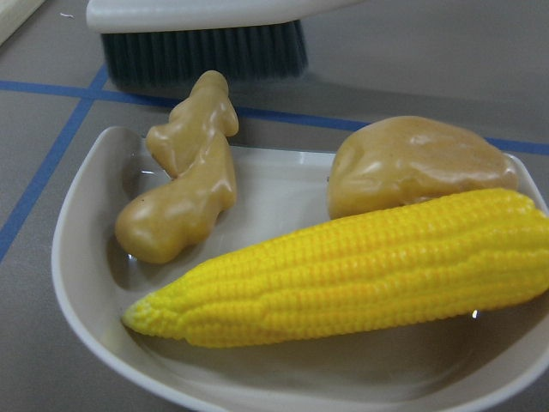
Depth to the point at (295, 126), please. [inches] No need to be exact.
approximately 11 in
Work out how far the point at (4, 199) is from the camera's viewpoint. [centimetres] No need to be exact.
approximately 24 cm
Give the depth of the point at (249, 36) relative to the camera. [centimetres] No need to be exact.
approximately 28 cm
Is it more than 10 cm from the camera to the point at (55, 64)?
yep
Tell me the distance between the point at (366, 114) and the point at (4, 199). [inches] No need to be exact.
approximately 9 in
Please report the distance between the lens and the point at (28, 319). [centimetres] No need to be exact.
approximately 20 cm
